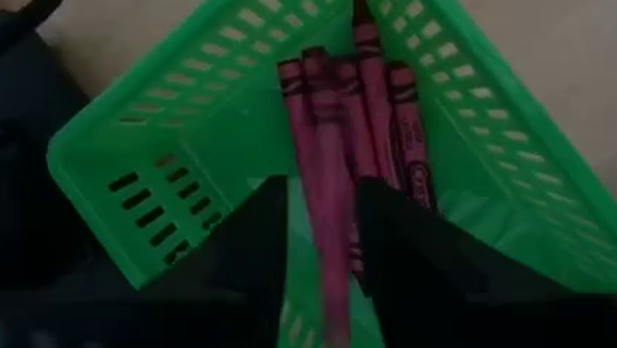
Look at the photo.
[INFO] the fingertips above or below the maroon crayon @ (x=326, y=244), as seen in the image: above
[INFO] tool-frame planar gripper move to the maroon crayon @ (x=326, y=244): 0.2 in to the right and 1.7 in down
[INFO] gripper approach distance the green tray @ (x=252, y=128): 2.7 in
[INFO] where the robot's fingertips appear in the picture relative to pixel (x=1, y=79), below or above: below
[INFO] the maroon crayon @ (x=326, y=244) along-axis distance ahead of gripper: 1.7 in
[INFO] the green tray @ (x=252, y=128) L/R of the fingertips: left
